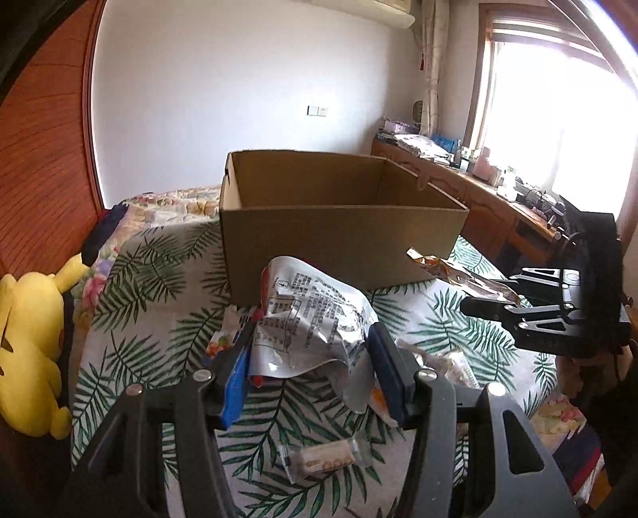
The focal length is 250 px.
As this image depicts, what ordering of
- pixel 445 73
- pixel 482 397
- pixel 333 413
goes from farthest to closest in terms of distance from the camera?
pixel 445 73 → pixel 333 413 → pixel 482 397

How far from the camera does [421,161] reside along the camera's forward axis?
158.6 centimetres

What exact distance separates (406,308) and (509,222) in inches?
47.48

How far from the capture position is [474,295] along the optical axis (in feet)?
0.62

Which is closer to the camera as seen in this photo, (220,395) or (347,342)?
(220,395)

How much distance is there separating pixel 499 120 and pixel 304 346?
2202 millimetres

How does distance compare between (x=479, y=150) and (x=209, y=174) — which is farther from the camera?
(x=209, y=174)

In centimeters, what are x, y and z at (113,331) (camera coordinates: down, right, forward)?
(7.7, -23.3, 20.0)

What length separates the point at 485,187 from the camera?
1.18 m

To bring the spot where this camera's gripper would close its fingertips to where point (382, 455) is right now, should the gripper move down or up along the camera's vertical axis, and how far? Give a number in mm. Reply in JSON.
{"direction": "down", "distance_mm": 122}

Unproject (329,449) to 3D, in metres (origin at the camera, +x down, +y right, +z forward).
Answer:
(0.137, 0.009, 0.144)

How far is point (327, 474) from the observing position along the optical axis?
137 millimetres

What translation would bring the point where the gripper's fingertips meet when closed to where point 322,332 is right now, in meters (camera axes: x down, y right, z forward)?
(-0.008, 0.002, -0.036)

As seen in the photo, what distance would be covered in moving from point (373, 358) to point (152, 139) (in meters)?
2.13

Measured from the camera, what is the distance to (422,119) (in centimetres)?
169.8

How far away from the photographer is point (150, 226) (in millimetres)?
791

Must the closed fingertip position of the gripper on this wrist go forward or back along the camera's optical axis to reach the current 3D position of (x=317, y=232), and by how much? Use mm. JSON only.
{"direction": "forward", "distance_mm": 96}

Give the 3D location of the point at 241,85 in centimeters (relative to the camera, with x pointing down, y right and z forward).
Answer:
(-137.0, -58.0, 143.6)

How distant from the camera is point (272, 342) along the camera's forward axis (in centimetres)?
9.4

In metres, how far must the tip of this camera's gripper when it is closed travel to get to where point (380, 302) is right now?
0.19

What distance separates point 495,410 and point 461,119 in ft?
7.20

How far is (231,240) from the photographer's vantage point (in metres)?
0.21

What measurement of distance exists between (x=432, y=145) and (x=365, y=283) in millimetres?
1844

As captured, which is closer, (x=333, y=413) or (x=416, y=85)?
(x=333, y=413)

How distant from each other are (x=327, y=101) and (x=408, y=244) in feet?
6.53

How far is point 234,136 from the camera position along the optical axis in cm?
168.5

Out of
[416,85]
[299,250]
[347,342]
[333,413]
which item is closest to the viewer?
[347,342]
